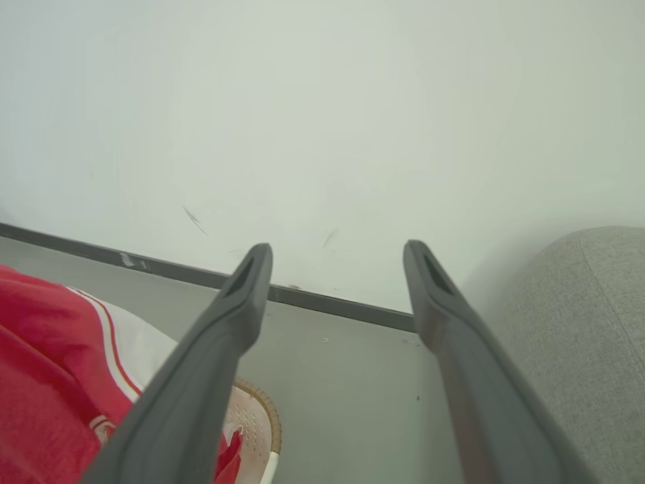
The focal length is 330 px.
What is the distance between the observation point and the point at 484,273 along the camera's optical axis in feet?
1.664

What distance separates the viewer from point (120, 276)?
0.730 meters

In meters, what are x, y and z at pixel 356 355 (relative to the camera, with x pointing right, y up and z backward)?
(0.062, -0.205, -0.602)

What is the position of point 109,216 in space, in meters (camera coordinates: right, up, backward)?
(-0.435, 0.052, -0.670)

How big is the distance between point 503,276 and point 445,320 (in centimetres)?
49.0

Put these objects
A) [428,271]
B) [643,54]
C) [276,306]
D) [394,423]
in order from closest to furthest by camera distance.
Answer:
[428,271]
[643,54]
[394,423]
[276,306]

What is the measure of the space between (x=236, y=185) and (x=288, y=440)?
1.304 ft

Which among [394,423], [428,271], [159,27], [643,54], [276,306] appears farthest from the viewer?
[276,306]

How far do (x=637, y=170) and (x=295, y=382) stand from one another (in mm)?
545

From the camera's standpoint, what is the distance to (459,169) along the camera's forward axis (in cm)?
42.1

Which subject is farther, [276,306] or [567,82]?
[276,306]

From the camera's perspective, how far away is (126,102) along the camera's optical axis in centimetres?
49.3

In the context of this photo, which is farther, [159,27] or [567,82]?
[159,27]

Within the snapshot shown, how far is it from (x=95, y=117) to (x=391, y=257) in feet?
1.749

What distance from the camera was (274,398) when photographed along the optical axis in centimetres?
53.6

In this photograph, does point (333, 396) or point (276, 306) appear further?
point (276, 306)

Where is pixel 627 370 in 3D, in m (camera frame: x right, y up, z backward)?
(0.215, -0.091, -0.227)

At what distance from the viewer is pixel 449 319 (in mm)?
78

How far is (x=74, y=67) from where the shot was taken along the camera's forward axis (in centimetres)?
48.0

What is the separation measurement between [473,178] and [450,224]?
76 mm

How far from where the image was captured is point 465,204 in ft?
1.464

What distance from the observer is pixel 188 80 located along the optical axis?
447mm

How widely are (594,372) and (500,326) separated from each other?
0.529ft
